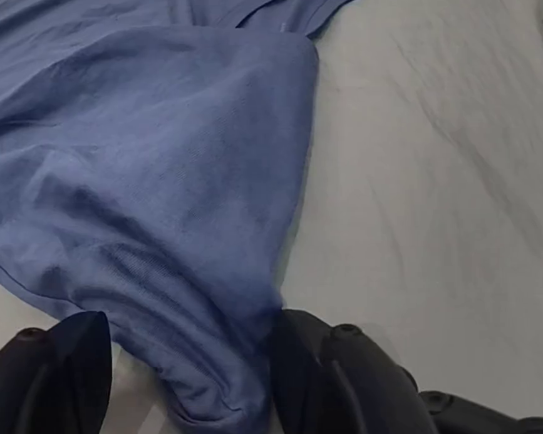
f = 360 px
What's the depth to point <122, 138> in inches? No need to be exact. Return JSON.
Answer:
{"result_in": 6}
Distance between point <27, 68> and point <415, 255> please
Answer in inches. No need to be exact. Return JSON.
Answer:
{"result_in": 12}
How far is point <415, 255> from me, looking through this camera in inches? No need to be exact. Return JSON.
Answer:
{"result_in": 5}
